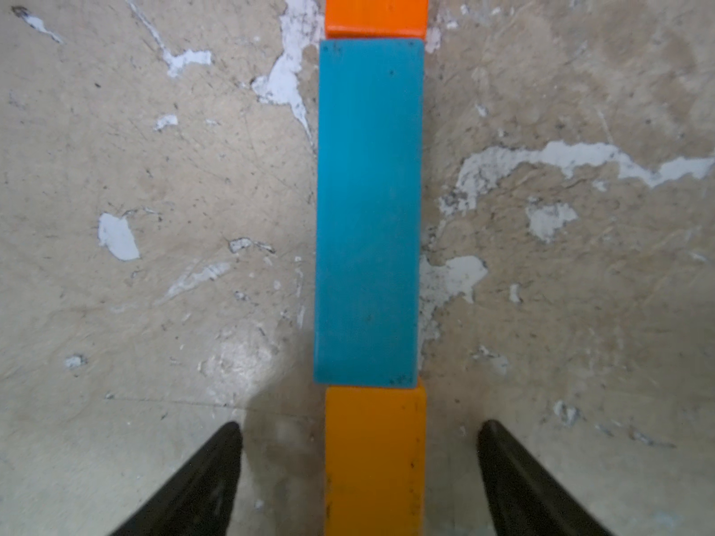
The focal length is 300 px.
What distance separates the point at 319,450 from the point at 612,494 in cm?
9.6

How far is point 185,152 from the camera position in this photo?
10.1 centimetres

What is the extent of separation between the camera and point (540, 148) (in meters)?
0.096

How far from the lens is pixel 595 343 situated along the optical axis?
0.096 m

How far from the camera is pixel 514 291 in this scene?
9.7 cm

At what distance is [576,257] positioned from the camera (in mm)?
96

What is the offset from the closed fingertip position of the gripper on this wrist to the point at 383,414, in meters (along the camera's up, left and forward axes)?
(0.011, -0.007, -0.009)

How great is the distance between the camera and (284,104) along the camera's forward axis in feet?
0.325

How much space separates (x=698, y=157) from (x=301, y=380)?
14.2cm

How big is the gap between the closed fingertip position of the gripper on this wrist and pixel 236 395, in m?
0.043

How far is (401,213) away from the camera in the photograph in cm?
8.4

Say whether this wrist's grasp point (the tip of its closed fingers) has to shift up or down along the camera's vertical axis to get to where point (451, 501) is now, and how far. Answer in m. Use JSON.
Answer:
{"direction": "down", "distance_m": 0.021}

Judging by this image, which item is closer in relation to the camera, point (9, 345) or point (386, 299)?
point (386, 299)

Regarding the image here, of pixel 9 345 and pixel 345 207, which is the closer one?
pixel 345 207

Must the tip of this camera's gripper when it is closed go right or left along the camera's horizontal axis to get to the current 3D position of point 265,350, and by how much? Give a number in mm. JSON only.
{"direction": "left", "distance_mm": 32}

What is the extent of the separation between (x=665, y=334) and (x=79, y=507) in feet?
0.666

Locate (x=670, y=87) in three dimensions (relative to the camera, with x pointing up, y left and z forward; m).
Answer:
(0.053, -0.098, 0.094)

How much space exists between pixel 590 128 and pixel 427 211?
56 millimetres

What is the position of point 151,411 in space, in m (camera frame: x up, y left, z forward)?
(-0.046, 0.070, 0.103)

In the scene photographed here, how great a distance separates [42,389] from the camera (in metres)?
0.105

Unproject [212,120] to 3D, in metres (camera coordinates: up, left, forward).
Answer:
(0.046, 0.048, 0.100)

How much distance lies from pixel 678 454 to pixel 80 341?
200 millimetres

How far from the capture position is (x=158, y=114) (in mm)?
101
